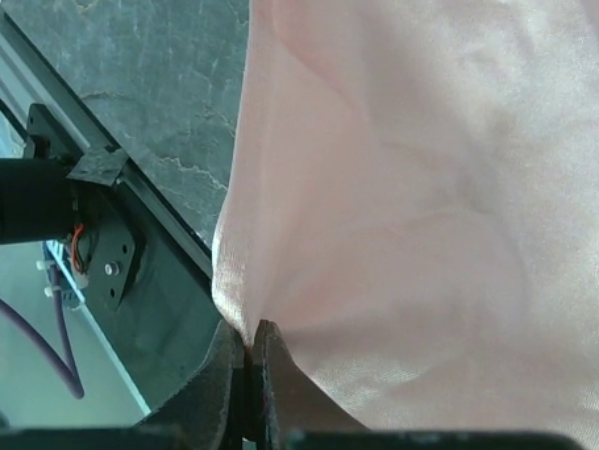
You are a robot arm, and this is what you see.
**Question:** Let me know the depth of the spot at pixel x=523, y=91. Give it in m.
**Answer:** The camera is separated from the spot at pixel x=523, y=91 by 0.173 m.

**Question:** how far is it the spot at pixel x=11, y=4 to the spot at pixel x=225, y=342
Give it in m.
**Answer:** Going straight from the spot at pixel x=11, y=4 to the spot at pixel x=225, y=342 covers 0.488 m.

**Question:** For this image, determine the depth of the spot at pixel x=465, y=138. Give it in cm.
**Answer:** The spot at pixel x=465, y=138 has a depth from the camera of 18.7 cm.

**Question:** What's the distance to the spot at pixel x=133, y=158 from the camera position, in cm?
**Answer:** In camera coordinates, the spot at pixel x=133, y=158 has a depth of 34.2 cm.

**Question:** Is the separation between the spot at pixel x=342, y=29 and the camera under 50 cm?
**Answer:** Yes

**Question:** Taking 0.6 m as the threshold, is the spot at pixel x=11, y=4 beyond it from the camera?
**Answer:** No

